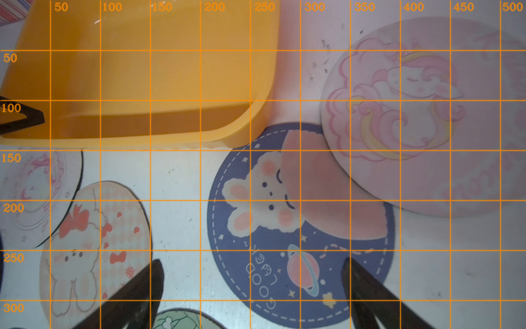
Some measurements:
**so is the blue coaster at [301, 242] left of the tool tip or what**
No

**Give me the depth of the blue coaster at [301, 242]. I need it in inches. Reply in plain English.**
6.9 inches from the camera.

